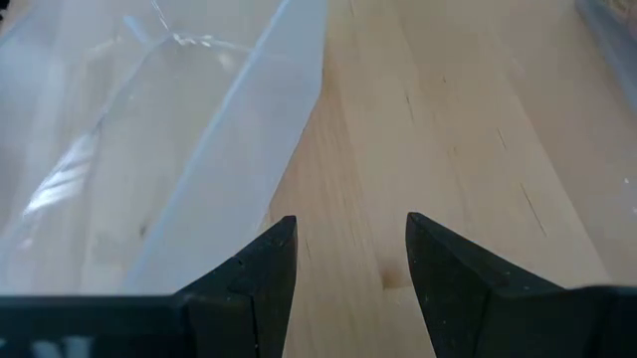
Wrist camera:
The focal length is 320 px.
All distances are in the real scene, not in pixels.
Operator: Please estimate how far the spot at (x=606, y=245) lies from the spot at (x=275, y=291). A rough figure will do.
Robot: Straight line: 15cm.
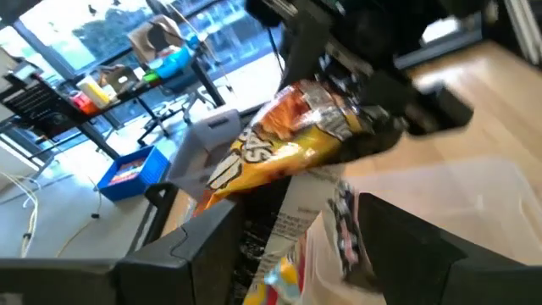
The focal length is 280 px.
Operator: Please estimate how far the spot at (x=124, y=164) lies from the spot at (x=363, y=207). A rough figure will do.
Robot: Straight line: 312cm.
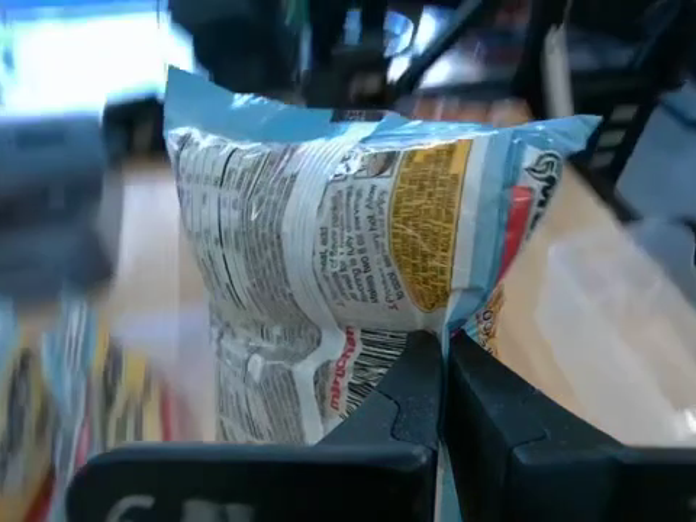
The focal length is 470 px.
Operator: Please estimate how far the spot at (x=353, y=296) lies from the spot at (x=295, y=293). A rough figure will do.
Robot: Straight line: 2cm.
